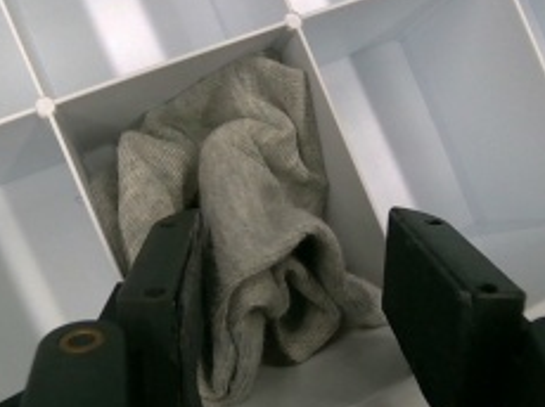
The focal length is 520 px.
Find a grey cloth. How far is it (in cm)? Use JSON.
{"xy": [221, 150], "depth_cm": 12.2}
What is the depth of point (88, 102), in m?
0.115
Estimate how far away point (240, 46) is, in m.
0.120
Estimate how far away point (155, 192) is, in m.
0.101
